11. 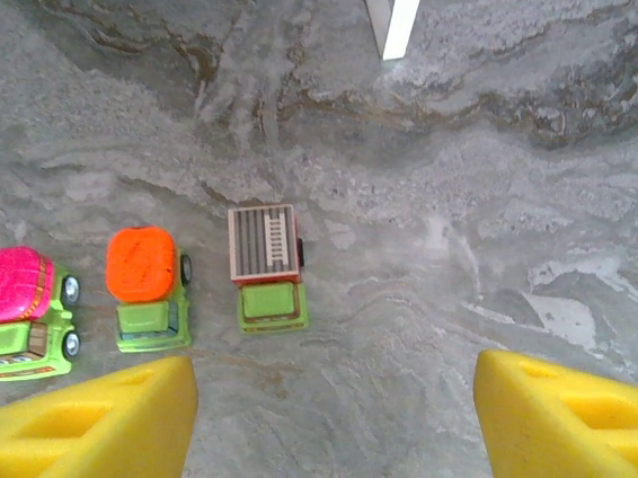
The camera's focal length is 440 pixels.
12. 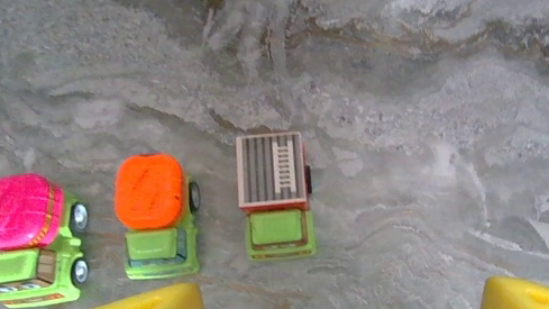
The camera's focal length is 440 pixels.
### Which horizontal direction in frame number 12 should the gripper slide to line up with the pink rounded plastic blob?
left

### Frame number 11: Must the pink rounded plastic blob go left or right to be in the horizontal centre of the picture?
right

